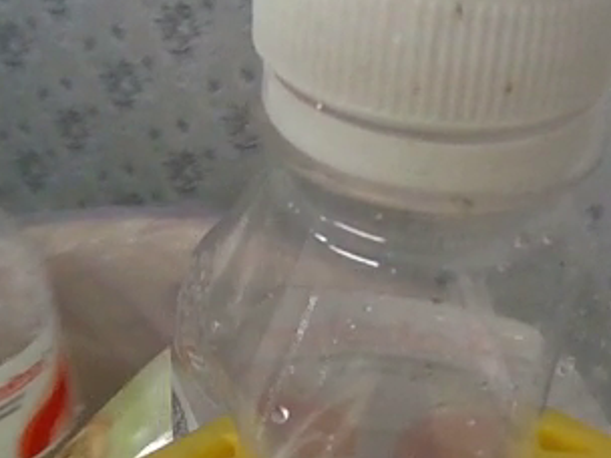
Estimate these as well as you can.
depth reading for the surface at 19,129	732 mm
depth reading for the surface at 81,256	289 mm
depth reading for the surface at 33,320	252 mm
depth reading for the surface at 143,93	628 mm
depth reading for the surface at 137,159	675 mm
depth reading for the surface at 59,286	293 mm
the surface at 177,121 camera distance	627 mm
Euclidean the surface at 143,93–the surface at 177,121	35 mm
